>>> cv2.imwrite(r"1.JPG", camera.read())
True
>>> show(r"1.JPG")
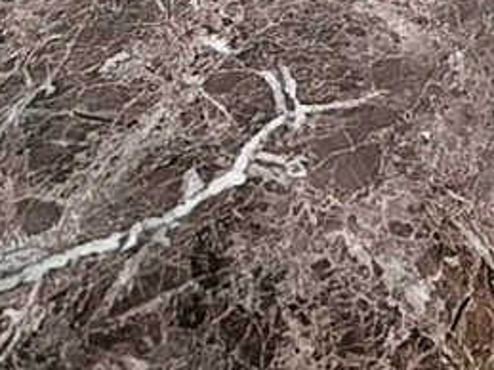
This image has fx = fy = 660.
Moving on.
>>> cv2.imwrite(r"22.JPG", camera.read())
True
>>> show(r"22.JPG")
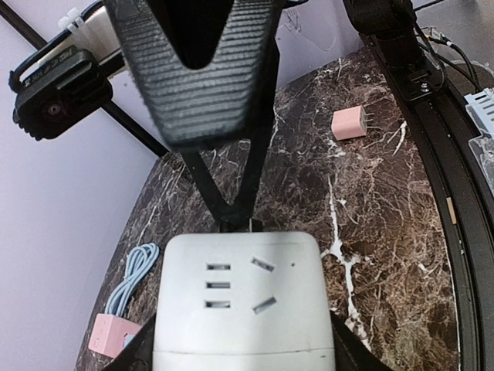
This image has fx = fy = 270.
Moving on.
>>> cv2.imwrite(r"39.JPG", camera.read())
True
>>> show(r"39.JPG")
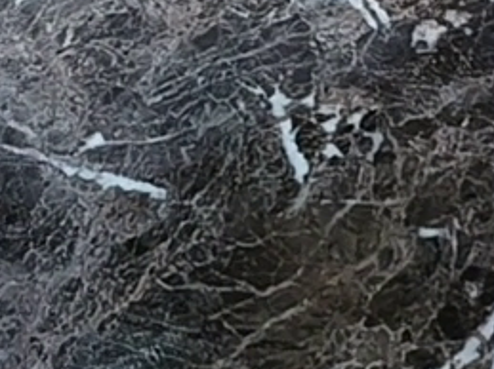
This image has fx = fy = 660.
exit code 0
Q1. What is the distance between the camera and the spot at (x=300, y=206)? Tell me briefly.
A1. 24.7 cm or so.

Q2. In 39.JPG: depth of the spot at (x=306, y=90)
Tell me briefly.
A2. I'd estimate 25.9 cm.

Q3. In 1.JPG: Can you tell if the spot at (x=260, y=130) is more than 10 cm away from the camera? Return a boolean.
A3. True

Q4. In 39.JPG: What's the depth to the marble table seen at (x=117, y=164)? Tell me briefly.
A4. It's roughly 26.8 cm from the lens.

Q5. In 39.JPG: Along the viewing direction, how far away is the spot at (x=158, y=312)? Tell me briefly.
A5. The depth is 24.7 cm.

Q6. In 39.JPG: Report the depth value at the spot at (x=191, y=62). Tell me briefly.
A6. Its depth is about 27.4 cm.

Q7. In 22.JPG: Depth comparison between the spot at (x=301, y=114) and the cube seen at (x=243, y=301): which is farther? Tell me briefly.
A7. The spot at (x=301, y=114) is further away.

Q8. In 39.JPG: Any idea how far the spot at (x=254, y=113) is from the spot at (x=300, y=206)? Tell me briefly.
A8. My estimate is 4.3 cm.

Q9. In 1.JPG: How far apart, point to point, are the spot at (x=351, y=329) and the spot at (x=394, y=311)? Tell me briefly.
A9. I get 1.9 cm.

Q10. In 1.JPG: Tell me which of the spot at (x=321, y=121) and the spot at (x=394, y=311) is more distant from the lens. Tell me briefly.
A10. The spot at (x=321, y=121) is more distant.

